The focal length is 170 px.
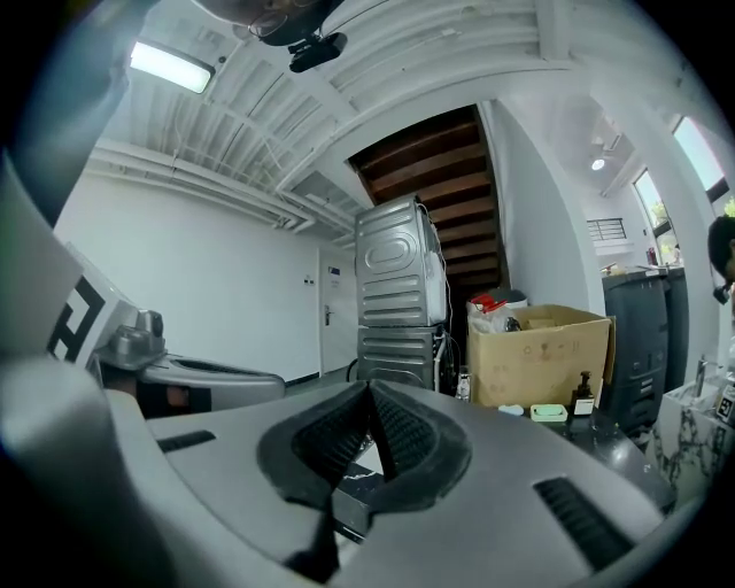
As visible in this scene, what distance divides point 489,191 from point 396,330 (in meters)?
1.66

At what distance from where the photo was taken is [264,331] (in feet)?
6.33

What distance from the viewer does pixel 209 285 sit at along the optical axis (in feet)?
4.86

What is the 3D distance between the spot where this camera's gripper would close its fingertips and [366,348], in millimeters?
1031

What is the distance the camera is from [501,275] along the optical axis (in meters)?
2.02

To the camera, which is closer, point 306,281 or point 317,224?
point 306,281

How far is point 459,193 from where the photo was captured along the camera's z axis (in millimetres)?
1475

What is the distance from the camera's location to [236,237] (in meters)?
1.74

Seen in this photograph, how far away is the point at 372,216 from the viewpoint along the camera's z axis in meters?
1.16

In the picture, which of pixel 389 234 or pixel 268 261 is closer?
pixel 389 234

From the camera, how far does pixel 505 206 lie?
149.8cm

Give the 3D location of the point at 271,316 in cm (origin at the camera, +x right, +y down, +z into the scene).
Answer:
(-125.0, 28.3, 202.5)

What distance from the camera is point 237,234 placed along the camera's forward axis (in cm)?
175.3

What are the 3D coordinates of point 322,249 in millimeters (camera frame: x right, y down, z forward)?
(-806, -747, 2814)

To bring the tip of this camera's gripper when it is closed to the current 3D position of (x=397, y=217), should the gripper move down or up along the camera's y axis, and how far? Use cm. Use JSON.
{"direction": "up", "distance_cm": 54.4}

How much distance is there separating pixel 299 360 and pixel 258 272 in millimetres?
1293

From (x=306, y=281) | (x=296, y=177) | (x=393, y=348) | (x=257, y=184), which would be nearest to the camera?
(x=393, y=348)

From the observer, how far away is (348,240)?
120.53 inches

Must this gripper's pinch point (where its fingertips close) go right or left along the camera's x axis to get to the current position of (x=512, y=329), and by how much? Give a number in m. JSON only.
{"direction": "right", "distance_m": 0.648}

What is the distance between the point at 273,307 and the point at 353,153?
6.412 feet

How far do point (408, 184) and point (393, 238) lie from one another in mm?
959

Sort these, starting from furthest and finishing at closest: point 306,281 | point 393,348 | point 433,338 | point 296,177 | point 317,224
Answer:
point 317,224, point 306,281, point 296,177, point 393,348, point 433,338

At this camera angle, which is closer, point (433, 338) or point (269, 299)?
point (433, 338)

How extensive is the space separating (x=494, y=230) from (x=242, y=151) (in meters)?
2.81

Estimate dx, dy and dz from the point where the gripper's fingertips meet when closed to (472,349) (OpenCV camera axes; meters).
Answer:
(0.431, 0.177, 0.533)

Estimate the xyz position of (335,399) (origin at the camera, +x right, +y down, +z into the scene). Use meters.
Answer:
(-0.018, 0.055, 0.082)

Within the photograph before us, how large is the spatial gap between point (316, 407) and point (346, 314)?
10.000 feet
